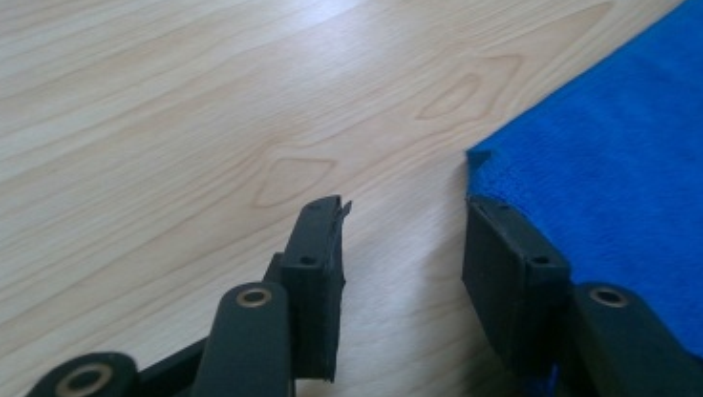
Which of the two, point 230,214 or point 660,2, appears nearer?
point 230,214

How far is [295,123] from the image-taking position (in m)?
0.151

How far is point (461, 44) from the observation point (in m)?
0.179

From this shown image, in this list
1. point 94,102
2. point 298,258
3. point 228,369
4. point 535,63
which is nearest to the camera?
point 228,369

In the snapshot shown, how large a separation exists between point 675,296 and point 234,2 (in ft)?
0.627

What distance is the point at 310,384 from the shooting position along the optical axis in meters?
0.108

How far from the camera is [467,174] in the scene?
0.460 feet

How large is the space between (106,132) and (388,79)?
0.343 ft

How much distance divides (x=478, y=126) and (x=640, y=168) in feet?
0.185

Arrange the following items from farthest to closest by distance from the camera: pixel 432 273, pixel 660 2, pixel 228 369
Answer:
pixel 660 2, pixel 432 273, pixel 228 369

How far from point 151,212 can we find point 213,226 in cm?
2.0

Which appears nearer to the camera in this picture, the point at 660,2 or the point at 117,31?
the point at 117,31

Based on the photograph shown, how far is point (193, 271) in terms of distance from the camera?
0.397 feet

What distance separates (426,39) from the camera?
0.590 feet

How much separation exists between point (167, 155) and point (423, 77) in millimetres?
101

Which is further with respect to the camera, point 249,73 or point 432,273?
point 249,73

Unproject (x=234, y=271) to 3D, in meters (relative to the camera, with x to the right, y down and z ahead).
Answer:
(-0.034, 0.022, 0.122)

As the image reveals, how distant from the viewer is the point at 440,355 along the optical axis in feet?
0.372

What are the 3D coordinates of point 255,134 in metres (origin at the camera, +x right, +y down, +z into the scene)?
(-0.034, -0.022, 0.148)

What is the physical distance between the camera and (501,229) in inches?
3.31

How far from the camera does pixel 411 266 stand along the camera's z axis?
0.414 feet

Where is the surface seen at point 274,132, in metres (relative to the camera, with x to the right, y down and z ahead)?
(-0.027, -0.023, 0.148)

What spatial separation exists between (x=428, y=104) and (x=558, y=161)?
52mm
